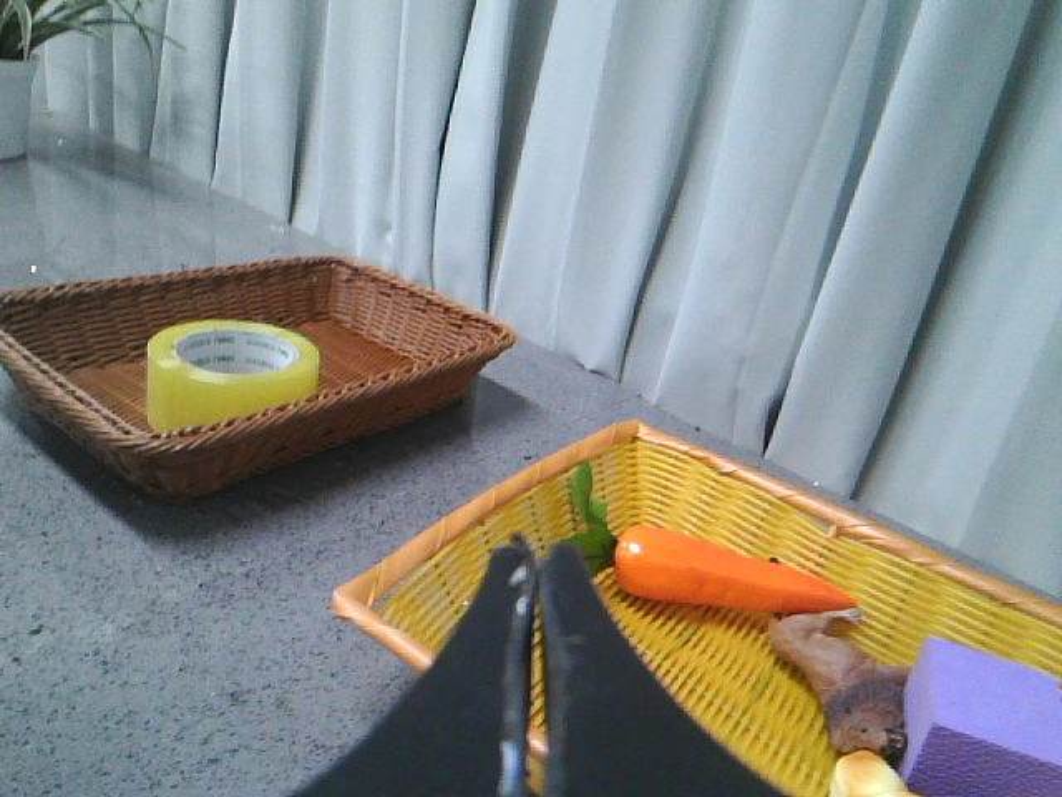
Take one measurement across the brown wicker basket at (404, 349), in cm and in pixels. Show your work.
True size ≈ 32.6 cm
Edges: (27, 401), (506, 347)
Size in the image = √((506 − 27)² + (401 − 347)²) = 482 px
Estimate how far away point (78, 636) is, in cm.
38.5
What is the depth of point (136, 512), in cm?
47.7
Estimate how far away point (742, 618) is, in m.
0.479
